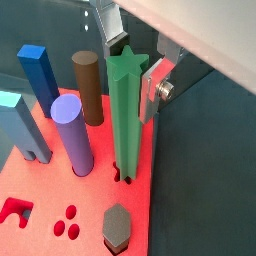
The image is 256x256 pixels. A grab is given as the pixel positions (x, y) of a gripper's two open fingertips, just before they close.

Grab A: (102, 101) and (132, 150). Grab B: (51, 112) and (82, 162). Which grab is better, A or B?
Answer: B

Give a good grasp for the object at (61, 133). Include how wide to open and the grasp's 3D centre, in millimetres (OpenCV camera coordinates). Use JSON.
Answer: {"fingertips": [[50, 141], [93, 119]], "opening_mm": 54, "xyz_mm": [-64, 2, 191]}

